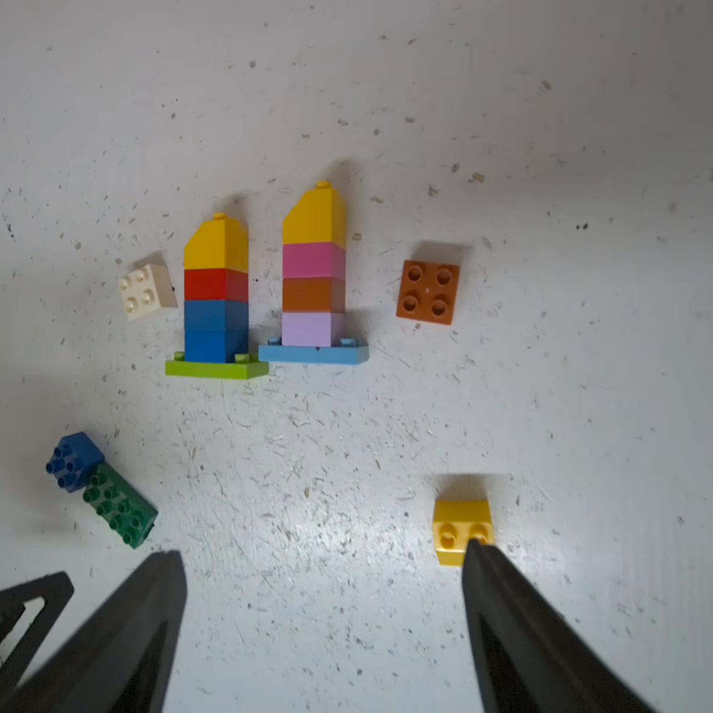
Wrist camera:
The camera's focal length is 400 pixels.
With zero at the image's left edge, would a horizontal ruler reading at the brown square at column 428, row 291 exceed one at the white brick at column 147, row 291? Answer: yes
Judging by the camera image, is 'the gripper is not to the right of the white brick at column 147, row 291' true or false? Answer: false
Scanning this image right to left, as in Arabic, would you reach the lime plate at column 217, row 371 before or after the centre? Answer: after
